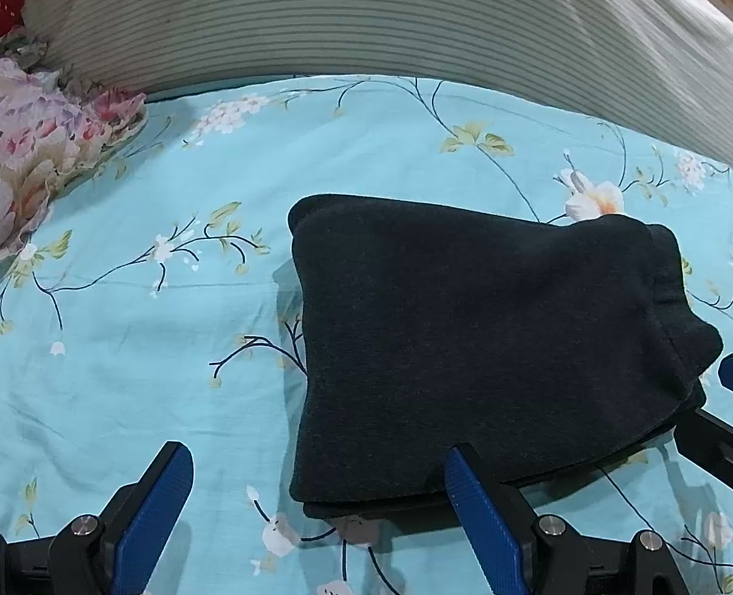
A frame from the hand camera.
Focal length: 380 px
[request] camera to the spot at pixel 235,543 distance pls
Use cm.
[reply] 13.6 cm, roughly.
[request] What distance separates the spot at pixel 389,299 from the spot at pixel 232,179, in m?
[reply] My estimate is 0.197 m.
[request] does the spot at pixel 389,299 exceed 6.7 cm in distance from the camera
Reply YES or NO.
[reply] YES.
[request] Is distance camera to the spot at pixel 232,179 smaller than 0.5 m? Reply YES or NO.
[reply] YES.
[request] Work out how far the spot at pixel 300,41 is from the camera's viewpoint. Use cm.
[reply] The depth is 33.7 cm.
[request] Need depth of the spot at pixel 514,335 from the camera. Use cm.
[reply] Its depth is about 15.9 cm.
